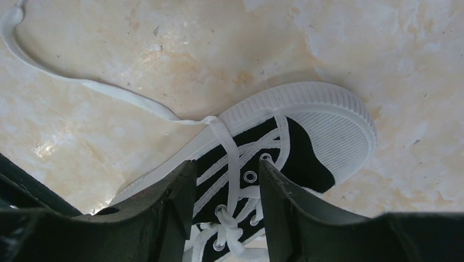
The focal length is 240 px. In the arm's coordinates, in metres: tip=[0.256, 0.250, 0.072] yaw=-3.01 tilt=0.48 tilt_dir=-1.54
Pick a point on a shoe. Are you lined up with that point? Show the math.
Shoe: pixel (302, 124)
Spot straight below the gripper: (225, 156)
Error right in the picture ≈ 0.052 m
Error up in the picture ≈ 0.021 m
Picture right, in the arm's axes = (cos(yaw), sin(yaw)) = (cos(-3.01), sin(-3.01)) = (-0.991, -0.131)
Picture up, in the arm's axes = (-sin(yaw), cos(yaw)) = (0.131, -0.991)
Move = error right × picture right + error up × picture up = 0.052 × (-0.991, -0.131) + 0.021 × (0.131, -0.991) = (-0.049, -0.028) m
New position = tip + move = (0.256, 0.250) + (-0.049, -0.028) = (0.207, 0.222) m
Distance to move = √((-0.049)² + (-0.028)²) = 0.056 m
Lined up (within 0.02 m)? 0.056 ≥ 0.02, so no
